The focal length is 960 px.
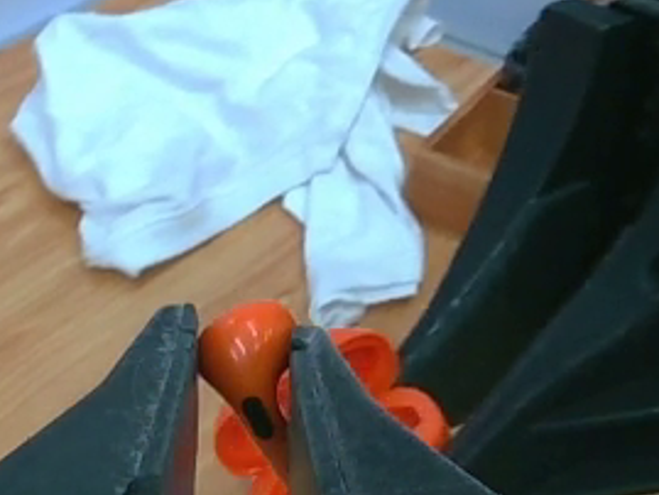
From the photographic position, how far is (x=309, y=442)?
0.095 metres

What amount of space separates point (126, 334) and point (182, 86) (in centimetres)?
18.6

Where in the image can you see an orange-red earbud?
(251, 356)

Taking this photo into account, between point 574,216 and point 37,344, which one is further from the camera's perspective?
point 37,344

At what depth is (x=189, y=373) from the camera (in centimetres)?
11.7

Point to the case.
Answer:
(368, 356)

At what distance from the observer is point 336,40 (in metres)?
0.628

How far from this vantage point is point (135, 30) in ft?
1.996

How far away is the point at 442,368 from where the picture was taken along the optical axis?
23.4 cm

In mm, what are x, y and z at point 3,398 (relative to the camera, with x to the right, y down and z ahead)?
(-161, 75, 463)

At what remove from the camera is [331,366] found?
0.120 meters

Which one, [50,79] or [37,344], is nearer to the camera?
[37,344]

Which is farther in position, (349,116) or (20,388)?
(349,116)

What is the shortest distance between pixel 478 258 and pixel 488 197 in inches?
0.62

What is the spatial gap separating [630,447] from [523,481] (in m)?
0.027

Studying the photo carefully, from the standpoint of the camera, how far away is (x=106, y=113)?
583mm

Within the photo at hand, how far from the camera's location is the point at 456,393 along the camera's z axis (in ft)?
0.792

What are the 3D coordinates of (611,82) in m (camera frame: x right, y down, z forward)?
(0.063, -0.038, 0.222)

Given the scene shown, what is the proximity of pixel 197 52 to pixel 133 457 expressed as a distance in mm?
551
